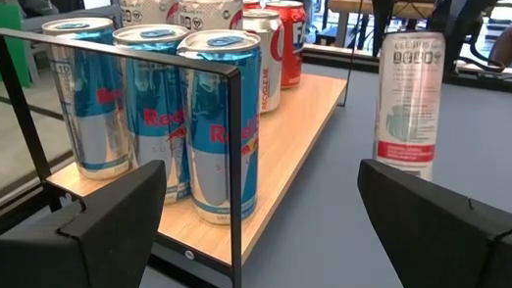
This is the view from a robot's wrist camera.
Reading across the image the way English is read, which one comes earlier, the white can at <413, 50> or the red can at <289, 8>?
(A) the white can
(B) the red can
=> B
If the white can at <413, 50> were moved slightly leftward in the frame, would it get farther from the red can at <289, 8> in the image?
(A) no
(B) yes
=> A
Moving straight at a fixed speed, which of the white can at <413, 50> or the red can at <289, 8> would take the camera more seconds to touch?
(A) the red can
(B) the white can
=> A
